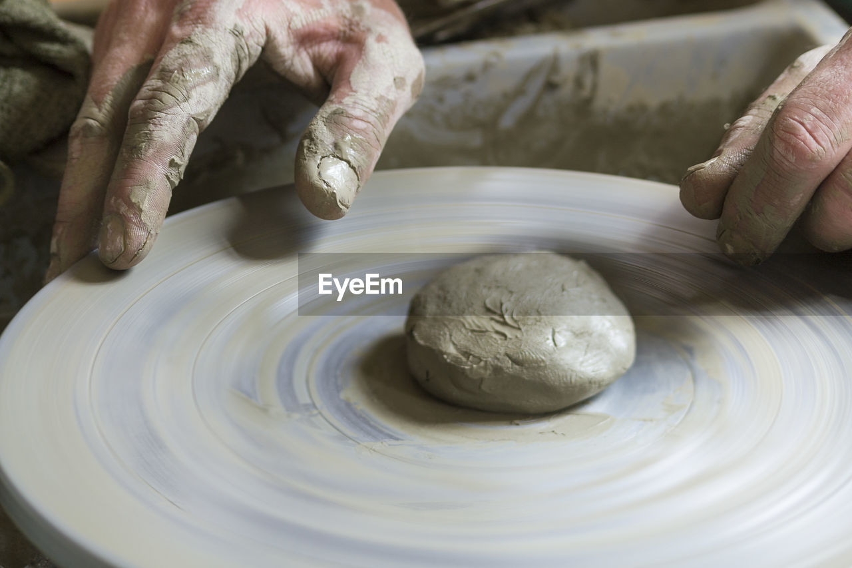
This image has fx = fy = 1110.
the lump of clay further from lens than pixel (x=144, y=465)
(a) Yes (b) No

(a)

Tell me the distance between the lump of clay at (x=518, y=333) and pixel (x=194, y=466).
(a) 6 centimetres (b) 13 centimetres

(b)

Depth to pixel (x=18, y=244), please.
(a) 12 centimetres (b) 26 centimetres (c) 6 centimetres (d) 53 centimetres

(d)

